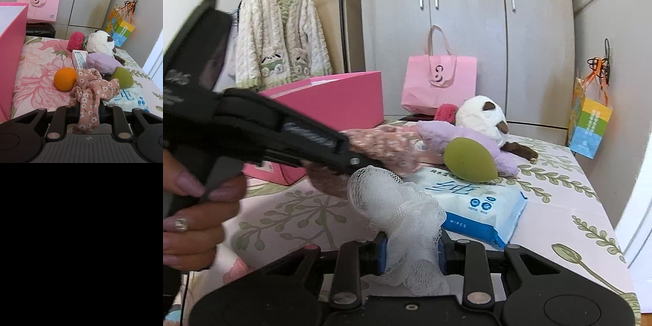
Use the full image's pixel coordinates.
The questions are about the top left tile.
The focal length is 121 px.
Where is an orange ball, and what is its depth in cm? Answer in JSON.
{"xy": [65, 79], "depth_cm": 20.5}
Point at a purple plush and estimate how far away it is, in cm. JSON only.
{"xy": [101, 62], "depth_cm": 22.3}
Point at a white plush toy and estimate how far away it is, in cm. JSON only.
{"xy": [101, 44], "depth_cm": 29.4}
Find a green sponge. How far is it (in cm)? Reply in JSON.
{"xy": [124, 78], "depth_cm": 22.5}
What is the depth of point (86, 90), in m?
0.129
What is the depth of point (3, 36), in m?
0.101
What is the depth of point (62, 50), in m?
0.327
